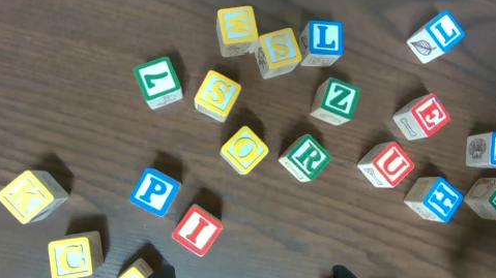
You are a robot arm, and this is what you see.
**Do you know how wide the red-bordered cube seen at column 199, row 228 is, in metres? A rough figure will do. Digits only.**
0.03

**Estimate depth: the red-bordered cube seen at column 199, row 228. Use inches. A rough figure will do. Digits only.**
11

